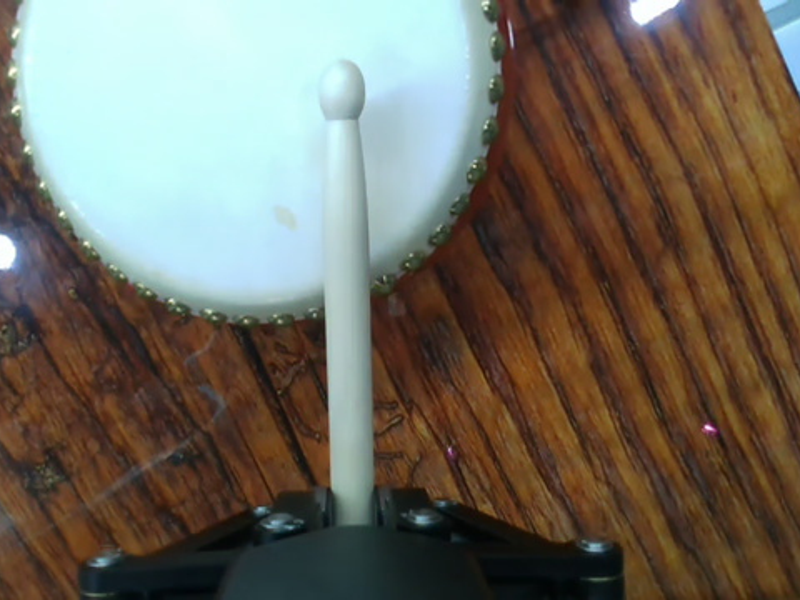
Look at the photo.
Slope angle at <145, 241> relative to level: 3 degrees
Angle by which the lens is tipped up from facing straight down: 13 degrees
